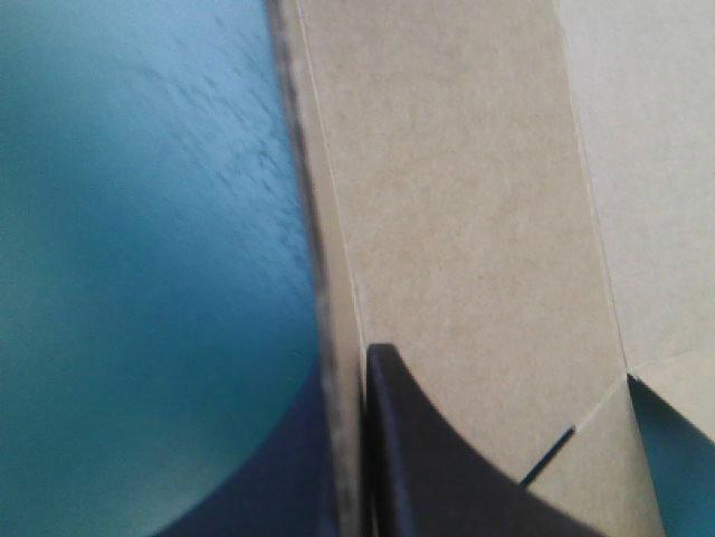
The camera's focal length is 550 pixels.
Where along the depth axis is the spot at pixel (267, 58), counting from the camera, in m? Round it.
0.34 m, roughly.
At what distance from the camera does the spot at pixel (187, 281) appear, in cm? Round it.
Looks like 32 cm.
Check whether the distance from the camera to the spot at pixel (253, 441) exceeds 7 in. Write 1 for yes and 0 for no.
1
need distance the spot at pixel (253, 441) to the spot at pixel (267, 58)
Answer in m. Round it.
About 0.22 m apart.
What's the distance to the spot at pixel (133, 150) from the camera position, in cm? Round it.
It's roughly 33 cm from the lens.
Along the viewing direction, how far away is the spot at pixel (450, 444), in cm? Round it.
Depth: 8 cm.
